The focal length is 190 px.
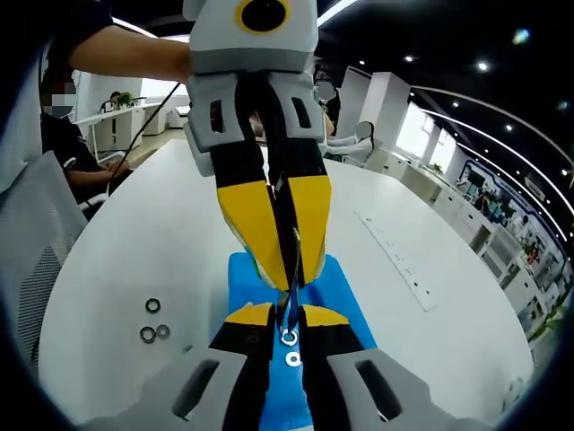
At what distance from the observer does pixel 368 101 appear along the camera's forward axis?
3543mm

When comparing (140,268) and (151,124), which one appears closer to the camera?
(140,268)

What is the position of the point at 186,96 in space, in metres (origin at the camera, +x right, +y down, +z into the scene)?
(-2.294, -2.778, 3.152)

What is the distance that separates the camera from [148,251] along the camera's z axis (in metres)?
0.205

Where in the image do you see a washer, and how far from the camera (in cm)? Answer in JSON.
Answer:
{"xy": [287, 338], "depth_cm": 17.0}

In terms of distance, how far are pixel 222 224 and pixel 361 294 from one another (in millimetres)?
240

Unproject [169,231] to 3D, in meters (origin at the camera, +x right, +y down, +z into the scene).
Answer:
(-0.181, 0.017, 0.248)

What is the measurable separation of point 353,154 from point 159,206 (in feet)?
6.977

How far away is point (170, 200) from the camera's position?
308 millimetres

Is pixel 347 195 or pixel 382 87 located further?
pixel 382 87

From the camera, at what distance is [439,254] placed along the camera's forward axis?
40.0cm

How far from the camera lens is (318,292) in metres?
0.226

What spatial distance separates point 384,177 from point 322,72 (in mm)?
1394

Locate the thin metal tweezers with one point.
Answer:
(289,301)

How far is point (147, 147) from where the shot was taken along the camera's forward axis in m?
2.407

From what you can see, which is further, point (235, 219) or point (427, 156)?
point (427, 156)

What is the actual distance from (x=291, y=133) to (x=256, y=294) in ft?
0.576

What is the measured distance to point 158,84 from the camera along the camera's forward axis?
275.4 centimetres

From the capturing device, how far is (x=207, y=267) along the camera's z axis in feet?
0.725
